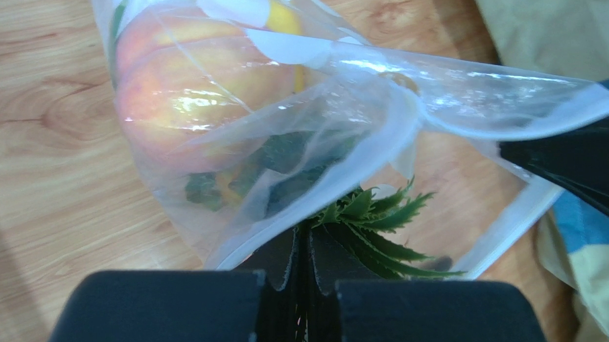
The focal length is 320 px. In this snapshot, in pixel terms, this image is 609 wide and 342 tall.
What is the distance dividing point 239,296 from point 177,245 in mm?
248

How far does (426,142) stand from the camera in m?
0.337

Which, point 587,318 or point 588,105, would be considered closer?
point 588,105

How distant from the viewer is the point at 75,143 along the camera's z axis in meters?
0.237

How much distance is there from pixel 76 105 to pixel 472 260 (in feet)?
1.313

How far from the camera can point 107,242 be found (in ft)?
0.789

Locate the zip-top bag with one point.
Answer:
[281, 142]

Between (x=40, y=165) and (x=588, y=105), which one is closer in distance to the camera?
(x=588, y=105)

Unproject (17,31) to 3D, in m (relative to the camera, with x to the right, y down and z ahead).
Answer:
(-0.208, -0.101, 0.230)

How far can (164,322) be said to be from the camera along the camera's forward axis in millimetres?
30

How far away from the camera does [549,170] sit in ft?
0.425

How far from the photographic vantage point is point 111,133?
0.245 metres

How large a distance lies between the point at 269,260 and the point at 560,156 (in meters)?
0.121

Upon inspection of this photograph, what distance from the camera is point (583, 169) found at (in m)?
0.122

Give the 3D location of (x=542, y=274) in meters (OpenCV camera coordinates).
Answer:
(0.289, 0.126, 0.379)

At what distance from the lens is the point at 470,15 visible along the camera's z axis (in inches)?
14.35

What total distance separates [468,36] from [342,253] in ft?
1.207

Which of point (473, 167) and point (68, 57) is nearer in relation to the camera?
point (68, 57)
